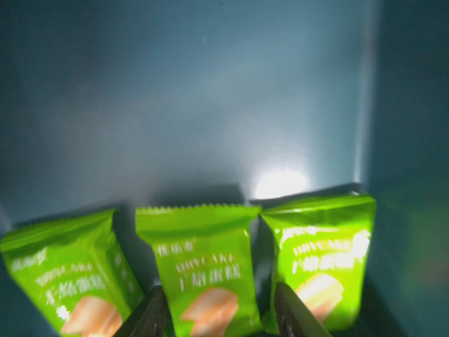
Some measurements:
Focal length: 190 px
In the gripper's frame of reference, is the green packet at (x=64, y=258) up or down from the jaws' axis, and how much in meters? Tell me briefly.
Estimate: 0.022 metres up.

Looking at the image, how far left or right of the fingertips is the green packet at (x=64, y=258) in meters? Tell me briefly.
0.058 metres to the left, approximately.

